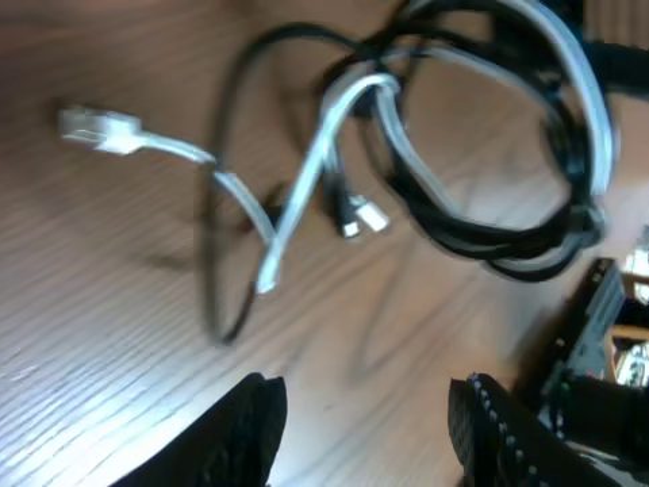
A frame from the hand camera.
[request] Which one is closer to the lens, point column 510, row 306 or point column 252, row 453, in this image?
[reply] point column 252, row 453
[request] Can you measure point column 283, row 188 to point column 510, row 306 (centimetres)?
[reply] 25.4
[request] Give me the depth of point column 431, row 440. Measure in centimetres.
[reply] 32.4
